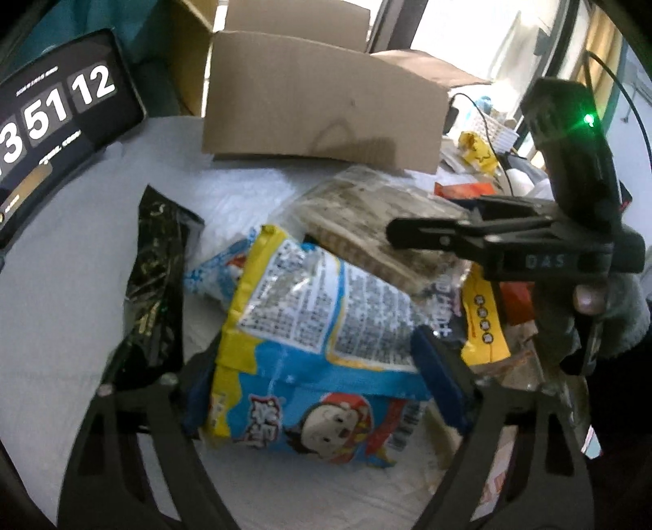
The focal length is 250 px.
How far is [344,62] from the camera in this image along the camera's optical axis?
0.166m

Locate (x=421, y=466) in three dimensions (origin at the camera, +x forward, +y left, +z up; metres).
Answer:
(0.096, -0.054, -0.111)

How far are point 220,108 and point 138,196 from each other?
9.9cm

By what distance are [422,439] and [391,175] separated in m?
0.271

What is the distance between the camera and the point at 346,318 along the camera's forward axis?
0.096 m

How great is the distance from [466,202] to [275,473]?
0.711 ft

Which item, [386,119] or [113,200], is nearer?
[113,200]

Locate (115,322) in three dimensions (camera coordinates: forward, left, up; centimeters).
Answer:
(10.3, 11.8, -3.3)

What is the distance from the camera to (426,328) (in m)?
0.102

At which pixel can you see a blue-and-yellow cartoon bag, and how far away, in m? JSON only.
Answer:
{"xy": [310, 347], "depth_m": 0.086}

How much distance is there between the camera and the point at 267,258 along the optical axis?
98mm

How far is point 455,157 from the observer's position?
1.186 ft

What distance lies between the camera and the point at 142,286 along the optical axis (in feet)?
0.320

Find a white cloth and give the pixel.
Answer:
[61,326]

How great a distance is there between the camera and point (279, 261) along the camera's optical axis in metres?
0.099

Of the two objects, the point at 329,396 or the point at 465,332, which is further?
the point at 465,332

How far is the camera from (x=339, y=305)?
9.7cm

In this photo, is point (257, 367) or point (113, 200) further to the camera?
point (113, 200)

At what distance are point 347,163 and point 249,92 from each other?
0.140m
